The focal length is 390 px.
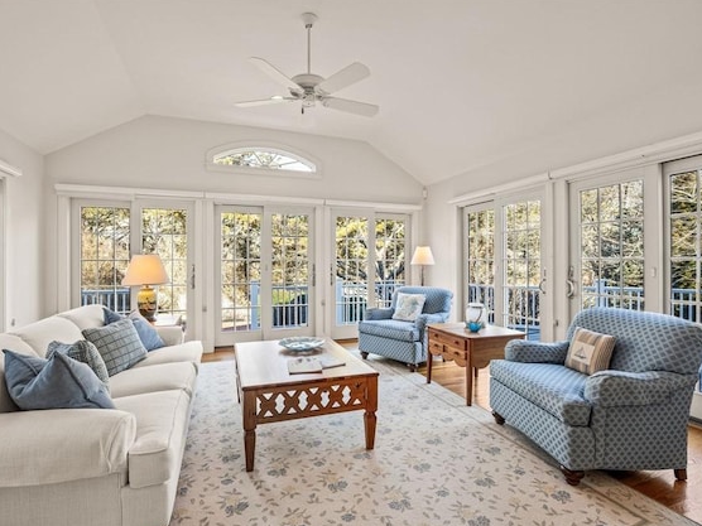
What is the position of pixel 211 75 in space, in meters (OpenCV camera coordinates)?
(-1.36, -1.83, 3.79)

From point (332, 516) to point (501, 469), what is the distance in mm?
1043

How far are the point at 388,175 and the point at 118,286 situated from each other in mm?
3964

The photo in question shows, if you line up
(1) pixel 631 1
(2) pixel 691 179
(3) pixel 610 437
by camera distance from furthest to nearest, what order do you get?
1. (2) pixel 691 179
2. (1) pixel 631 1
3. (3) pixel 610 437

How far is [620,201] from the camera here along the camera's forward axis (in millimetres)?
3536

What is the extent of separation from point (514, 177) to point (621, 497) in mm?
3364

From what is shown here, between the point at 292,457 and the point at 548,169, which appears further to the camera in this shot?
the point at 548,169

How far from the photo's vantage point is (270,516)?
1.87 metres

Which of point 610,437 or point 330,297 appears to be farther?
point 330,297

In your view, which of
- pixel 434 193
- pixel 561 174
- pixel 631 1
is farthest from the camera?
pixel 434 193

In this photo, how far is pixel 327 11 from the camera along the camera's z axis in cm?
287

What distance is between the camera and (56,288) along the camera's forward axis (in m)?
4.44

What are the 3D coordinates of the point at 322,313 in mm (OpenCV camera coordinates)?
(-410, 724, 5617)

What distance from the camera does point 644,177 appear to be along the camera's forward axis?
331 cm

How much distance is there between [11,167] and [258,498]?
12.2ft

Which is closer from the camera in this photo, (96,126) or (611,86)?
(611,86)

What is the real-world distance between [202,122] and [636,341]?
5.03 m

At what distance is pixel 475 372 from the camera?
379 cm

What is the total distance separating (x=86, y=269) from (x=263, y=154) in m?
2.65

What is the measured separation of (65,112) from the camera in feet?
12.5

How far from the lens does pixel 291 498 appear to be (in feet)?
6.58

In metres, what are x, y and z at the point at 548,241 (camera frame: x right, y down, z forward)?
(2.07, -0.23, 4.16)

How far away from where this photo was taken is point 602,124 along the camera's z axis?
3.56 m
